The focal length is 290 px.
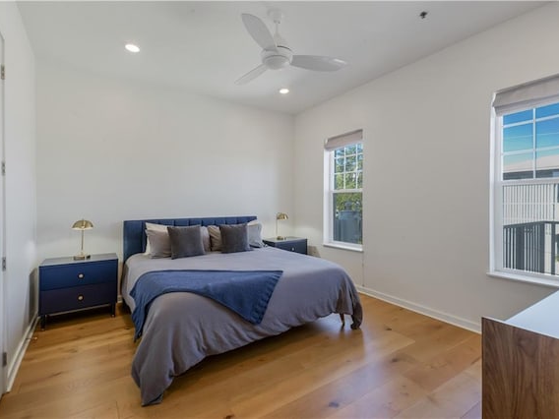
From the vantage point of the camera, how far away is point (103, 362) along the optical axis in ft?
7.41

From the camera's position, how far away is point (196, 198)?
417cm

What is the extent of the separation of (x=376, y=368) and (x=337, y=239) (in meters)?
2.55

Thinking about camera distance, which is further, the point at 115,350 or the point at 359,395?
the point at 115,350

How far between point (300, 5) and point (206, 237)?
2.71 m

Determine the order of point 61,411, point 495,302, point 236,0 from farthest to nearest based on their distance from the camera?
point 495,302 > point 236,0 > point 61,411

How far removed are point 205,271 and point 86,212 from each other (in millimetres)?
1885

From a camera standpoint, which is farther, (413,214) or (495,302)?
(413,214)

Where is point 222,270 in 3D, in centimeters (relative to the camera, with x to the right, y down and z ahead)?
(-53, 57, 267)

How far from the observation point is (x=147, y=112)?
3.78 m

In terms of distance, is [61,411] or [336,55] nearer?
[61,411]

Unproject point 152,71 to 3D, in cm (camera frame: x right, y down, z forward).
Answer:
(-152, -164, 340)

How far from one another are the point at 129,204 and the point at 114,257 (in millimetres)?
732

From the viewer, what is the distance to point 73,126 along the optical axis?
10.9ft

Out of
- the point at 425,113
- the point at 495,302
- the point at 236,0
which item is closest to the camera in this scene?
the point at 236,0

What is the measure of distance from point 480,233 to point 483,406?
214 centimetres

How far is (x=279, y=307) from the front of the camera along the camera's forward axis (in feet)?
8.08

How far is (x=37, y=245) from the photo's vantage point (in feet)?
10.3

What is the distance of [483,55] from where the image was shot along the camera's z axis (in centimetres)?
274

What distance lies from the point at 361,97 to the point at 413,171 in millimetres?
1295

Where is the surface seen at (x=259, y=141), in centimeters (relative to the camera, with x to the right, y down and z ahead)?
(-34, -114, 479)

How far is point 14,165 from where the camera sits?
220 centimetres

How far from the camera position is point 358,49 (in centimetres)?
302
